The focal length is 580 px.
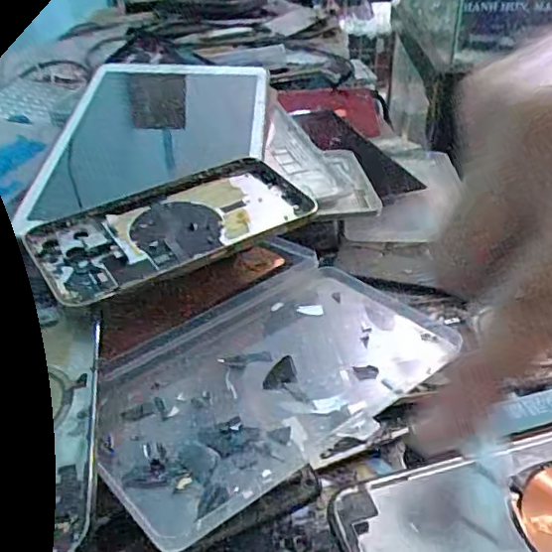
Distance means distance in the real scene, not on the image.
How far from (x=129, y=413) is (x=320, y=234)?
0.645ft

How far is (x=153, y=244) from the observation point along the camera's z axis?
1.079ft

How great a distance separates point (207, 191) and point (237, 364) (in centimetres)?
13.1

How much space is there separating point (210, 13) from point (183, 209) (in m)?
0.844

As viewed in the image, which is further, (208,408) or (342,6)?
(342,6)

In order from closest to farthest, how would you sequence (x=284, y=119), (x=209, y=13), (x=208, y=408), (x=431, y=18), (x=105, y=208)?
(x=208, y=408), (x=105, y=208), (x=284, y=119), (x=209, y=13), (x=431, y=18)

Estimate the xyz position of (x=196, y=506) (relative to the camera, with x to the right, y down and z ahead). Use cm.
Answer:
(-3.0, 8.5, 21.4)

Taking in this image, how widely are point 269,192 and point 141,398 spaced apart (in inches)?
6.45

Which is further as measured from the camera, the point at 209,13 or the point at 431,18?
the point at 431,18

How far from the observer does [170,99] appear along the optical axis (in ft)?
1.762

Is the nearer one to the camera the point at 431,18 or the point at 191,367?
the point at 191,367

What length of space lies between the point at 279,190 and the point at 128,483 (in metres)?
0.211

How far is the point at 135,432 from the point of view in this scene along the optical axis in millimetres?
251

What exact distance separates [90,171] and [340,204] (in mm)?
306

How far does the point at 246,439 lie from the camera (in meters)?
0.243

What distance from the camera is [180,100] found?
537 mm

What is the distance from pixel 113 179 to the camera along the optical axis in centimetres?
61.4

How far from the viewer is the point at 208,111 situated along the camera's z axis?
1.808 ft

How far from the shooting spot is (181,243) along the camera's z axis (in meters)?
0.330

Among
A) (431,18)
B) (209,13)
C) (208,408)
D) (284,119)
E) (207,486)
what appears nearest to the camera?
(207,486)

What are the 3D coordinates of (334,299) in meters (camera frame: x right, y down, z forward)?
(0.033, 0.013, 0.333)

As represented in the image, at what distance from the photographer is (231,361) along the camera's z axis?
292 mm

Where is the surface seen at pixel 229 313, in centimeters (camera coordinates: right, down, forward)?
(-2.5, 2.0, 31.1)
